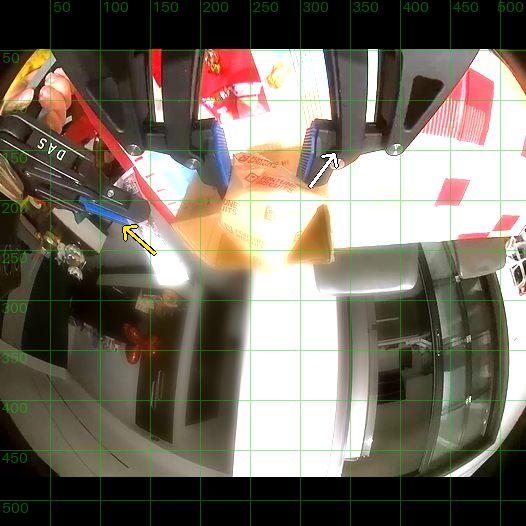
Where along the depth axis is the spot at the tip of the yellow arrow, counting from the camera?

176.1 centimetres

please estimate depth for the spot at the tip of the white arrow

7.3 centimetres

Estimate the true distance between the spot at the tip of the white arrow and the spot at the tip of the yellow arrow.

228.9 centimetres

